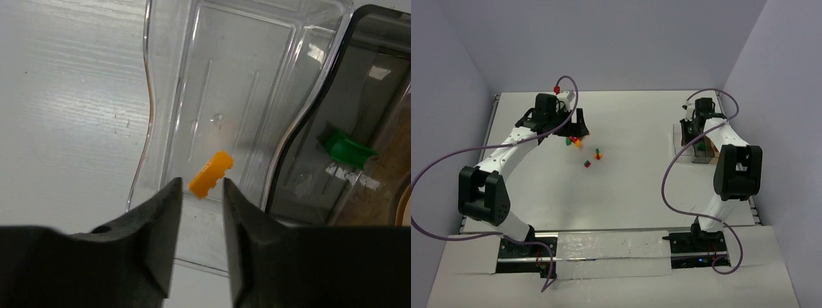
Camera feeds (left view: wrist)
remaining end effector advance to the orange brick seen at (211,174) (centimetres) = 1
